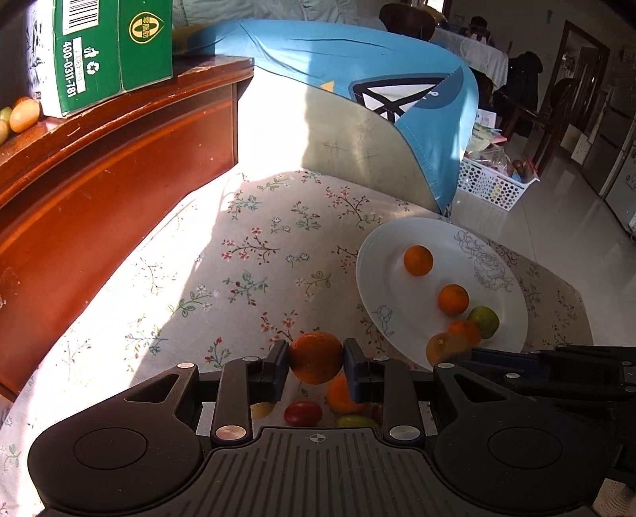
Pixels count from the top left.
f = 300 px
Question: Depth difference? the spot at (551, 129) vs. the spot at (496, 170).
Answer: about 32.4 centimetres

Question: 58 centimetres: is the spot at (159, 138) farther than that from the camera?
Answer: no

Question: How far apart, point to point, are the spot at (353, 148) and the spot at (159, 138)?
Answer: about 24.2 centimetres

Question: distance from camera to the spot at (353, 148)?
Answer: about 36.7 centimetres

